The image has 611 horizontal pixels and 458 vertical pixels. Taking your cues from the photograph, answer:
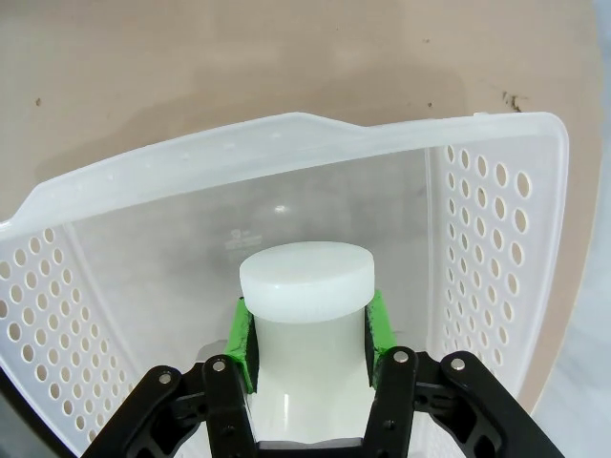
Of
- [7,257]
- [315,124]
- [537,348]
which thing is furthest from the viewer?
[537,348]

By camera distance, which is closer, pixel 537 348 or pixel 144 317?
pixel 144 317

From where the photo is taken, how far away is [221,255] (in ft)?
0.535

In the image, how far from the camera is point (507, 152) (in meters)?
0.093

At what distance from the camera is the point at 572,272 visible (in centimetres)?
18.6

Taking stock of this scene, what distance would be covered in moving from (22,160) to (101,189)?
123 mm

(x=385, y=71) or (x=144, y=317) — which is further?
(x=144, y=317)

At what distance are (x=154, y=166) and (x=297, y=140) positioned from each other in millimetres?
32

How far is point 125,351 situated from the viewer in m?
0.181

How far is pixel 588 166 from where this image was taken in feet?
0.508

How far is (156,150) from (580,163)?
0.212m

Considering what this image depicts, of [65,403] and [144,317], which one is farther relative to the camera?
[144,317]

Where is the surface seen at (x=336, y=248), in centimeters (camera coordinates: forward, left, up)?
(14.4, -1.3, -0.5)

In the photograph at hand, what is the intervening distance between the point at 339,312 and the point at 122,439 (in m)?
0.083

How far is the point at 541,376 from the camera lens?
23.0cm

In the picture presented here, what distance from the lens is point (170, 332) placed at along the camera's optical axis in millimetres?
180

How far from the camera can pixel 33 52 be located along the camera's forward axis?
0.113 m

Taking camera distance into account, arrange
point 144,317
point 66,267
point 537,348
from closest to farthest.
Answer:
point 66,267 < point 144,317 < point 537,348

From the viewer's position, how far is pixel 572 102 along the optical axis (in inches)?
5.47

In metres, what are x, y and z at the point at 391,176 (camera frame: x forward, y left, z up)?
(0.152, -0.039, 0.028)

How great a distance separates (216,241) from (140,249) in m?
0.040

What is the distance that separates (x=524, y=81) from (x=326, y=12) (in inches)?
4.02

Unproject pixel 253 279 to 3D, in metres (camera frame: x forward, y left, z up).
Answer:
(0.126, 0.019, -0.015)
